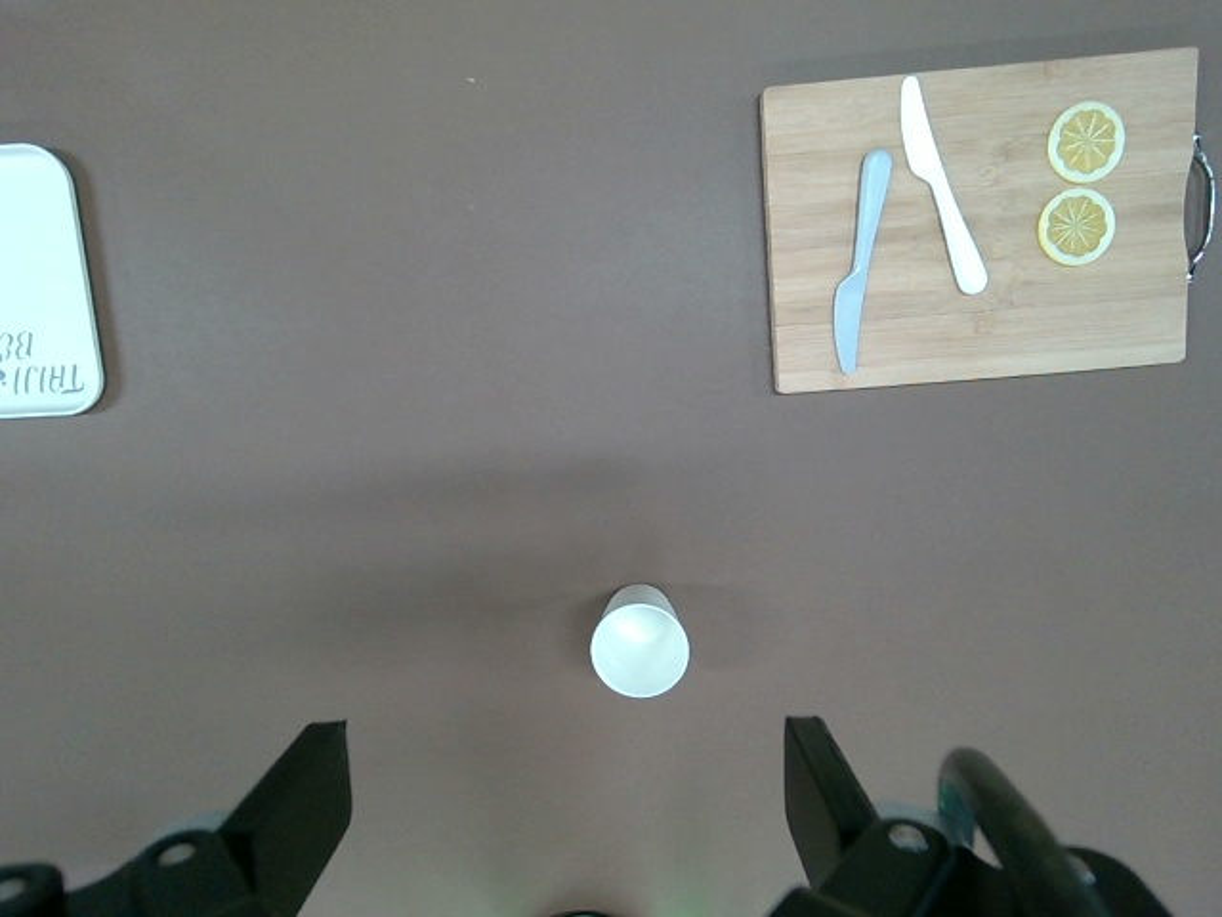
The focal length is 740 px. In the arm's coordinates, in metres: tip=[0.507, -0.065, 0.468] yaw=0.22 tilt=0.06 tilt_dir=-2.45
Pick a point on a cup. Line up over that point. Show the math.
Cup: at (638, 644)
Spot straight below the gripper: (626, 452)
Error right in the picture ≈ 0.010 m
Error up in the picture ≈ -0.142 m
Picture right, in the arm's axes = (cos(yaw), sin(yaw)) = (cos(0.22), sin(0.22)) = (0.976, 0.218)
Picture up, in the arm's axes = (-sin(yaw), cos(yaw)) = (-0.218, 0.976)
Move = error right · picture right + error up · picture up = 0.010 · (0.976, 0.218) + (-0.142) · (-0.218, 0.976) = (0.041, -0.136) m
New position = tip + move = (0.507, -0.065) + (0.041, -0.136) = (0.548, -0.201) m
Length of the move = √(0.041² + (-0.136)²) = 0.142 m
Lined up before the move (within 0.02 m)? 0.142 ≥ 0.02, so no
